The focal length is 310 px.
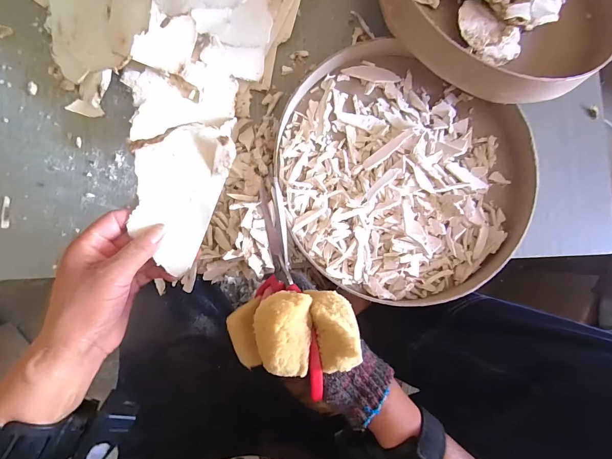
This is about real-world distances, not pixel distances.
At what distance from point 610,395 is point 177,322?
0.467 meters

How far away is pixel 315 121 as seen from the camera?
37.9 cm

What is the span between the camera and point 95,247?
0.255 m

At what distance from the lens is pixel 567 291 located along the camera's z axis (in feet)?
2.279

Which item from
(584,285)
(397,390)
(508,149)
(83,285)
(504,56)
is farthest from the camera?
(584,285)

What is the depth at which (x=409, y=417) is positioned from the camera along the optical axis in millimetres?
251

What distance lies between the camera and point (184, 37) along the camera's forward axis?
0.332 meters

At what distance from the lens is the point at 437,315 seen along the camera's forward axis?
0.417m

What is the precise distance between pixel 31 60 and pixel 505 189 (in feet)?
1.951

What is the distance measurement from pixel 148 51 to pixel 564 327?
0.530m

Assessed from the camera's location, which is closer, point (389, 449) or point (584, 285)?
point (389, 449)

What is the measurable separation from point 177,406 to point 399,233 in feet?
1.073

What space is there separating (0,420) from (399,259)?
356mm

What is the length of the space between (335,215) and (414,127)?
0.143m

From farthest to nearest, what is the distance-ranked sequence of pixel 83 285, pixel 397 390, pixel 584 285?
pixel 584 285 → pixel 397 390 → pixel 83 285

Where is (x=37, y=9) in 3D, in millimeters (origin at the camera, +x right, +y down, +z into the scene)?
(-315, -257, 369)

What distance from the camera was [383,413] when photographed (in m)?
0.249

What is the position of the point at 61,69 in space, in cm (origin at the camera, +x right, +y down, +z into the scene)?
(-28.6, -18.7, 36.8)

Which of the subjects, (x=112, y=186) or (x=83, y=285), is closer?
(x=83, y=285)

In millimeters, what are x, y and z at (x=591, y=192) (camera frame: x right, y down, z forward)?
(372, -48, 409)

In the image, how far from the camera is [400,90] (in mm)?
394

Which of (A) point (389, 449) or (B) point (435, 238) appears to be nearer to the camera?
(A) point (389, 449)

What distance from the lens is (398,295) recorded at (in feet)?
1.210
